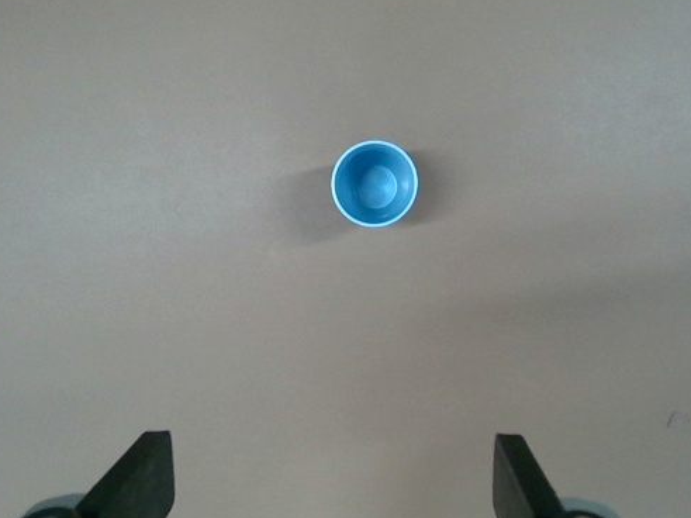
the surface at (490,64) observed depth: 582 millimeters
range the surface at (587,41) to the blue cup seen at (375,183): 277 millimeters
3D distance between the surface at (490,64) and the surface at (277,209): 279 millimeters
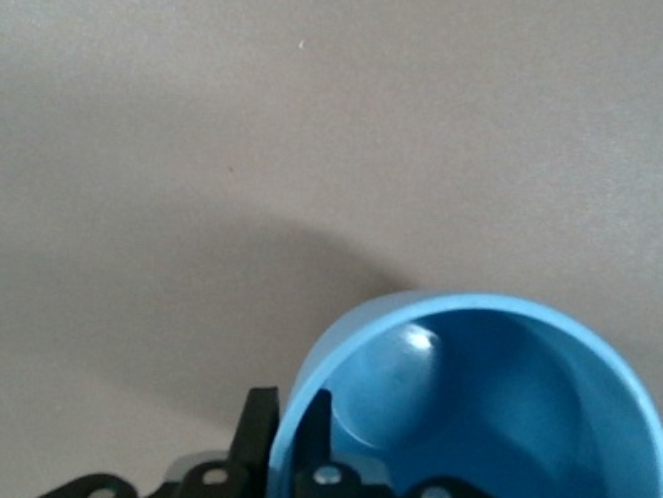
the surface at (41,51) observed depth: 216 millimeters
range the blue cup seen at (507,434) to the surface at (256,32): 147 millimeters
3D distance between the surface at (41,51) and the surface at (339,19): 102 millimeters
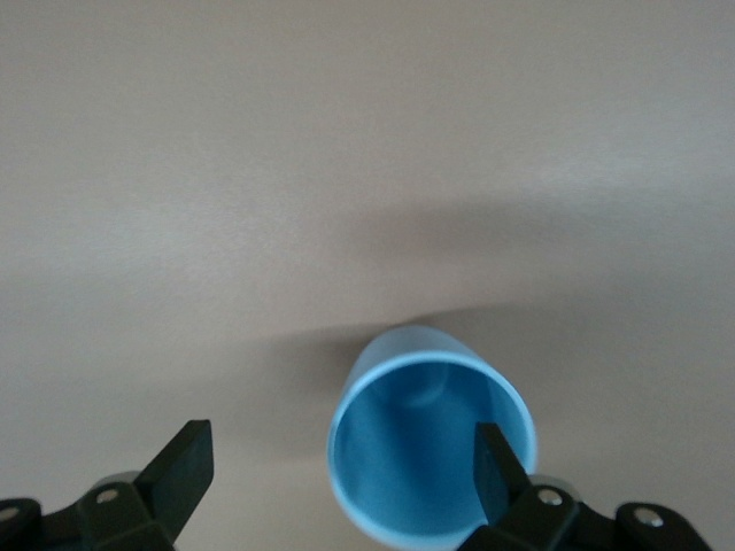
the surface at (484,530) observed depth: 87 millimeters
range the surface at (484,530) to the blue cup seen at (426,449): 140 millimeters
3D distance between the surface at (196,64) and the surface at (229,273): 117 millimeters
